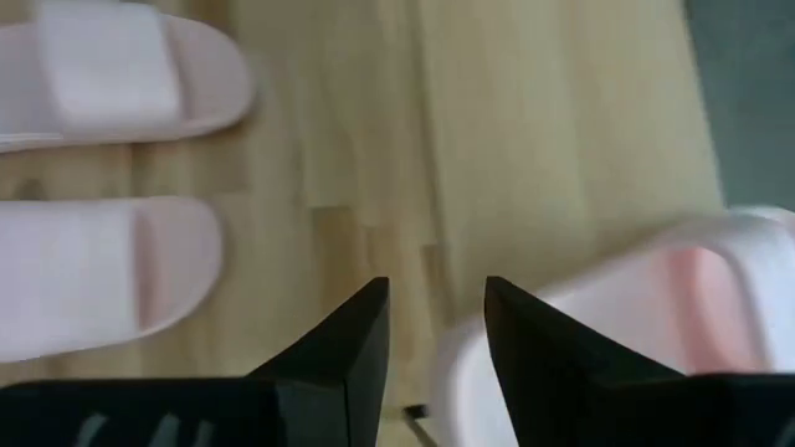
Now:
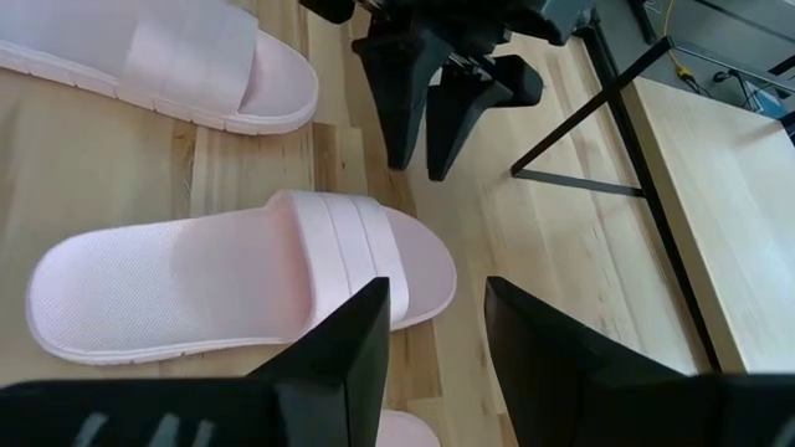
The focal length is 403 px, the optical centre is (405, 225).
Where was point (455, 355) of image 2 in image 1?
[266, 157]
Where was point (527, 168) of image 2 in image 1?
out of view
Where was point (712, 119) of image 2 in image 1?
out of view
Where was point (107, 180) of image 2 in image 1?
out of view
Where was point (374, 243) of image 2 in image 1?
[131, 42]
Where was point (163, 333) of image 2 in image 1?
out of view
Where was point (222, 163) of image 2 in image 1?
out of view
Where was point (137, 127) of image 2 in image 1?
out of view
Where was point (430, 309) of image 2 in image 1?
[221, 111]
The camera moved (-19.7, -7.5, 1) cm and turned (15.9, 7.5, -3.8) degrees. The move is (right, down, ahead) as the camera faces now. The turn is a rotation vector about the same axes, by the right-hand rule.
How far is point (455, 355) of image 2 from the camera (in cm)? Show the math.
Same point in image 1: (266, 157)
Lens distortion: small
With the camera's turn undone = (266, 157) rotated by (-15.9, -7.5, 3.8) degrees = (207, 258)
Shift in x = 207 - 455 = -248 px
Pixels from centre = 207 - 405 = -198 px
Depth = (focal length · move right - pixels from centre · move ahead) / shift = (403 · (-19.7) - (-198) · 1) / (-248) = (-7939.1 - (-198)) / (-248) = -7741.1 / (-248) = 31.2 cm
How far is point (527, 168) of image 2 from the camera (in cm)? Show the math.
Same point in image 1: out of view, so can't triangulate
Estimated depth ≈ 43.3 cm
